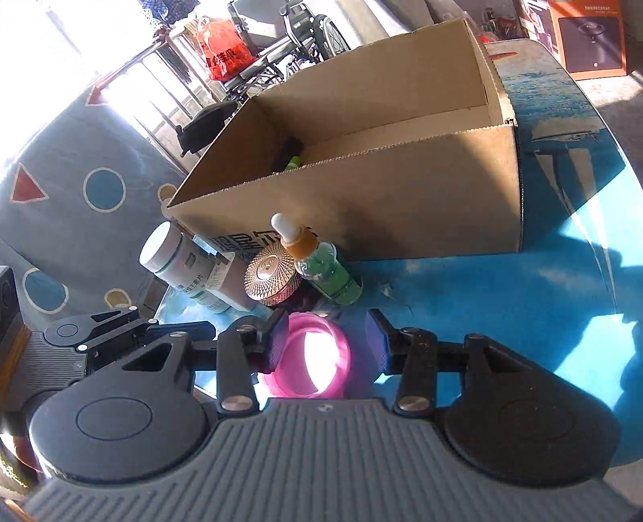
**Question:** What's the camera's distance to pixel [449, 219]?
**Answer:** The depth is 7.2 inches.

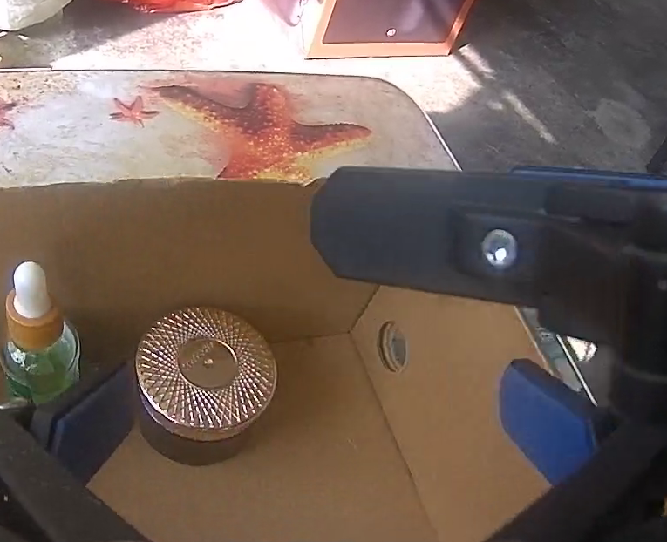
**Question:** What's the camera's distance to pixel [454, 24]?
**Answer:** The depth is 58.9 inches.

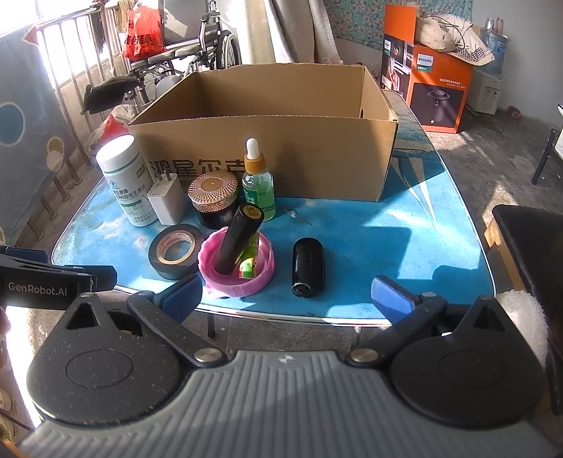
**Question:** What's the camera's distance to pixel [75, 94]?
**Answer:** The depth is 44.0 inches.

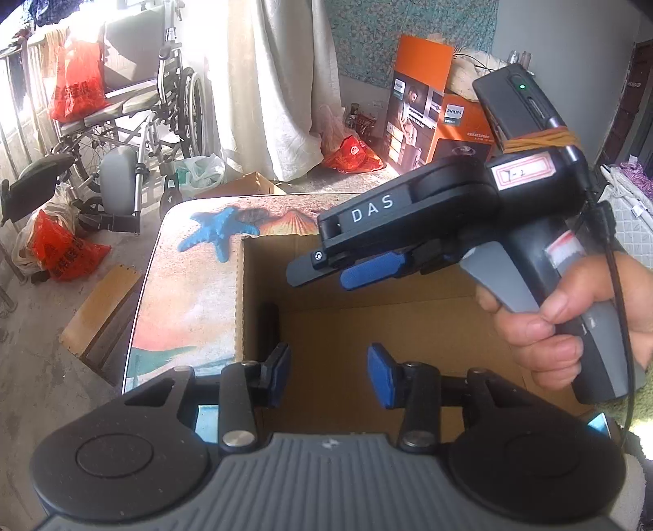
**Question:** What's the camera's distance to pixel [339, 106]?
**Answer:** The depth is 49.5 inches.

